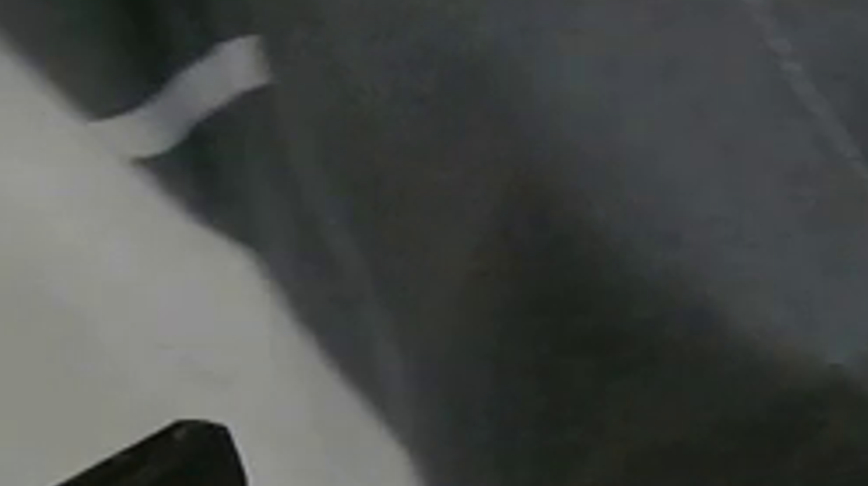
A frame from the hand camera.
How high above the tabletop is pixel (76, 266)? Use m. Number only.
0.000
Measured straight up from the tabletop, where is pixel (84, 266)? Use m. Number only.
0.000
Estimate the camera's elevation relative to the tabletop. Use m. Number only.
0.205
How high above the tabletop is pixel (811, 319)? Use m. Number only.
0.059
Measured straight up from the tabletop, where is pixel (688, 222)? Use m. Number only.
0.059
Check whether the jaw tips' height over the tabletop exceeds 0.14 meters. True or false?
False.
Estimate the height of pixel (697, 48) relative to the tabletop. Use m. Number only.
0.060
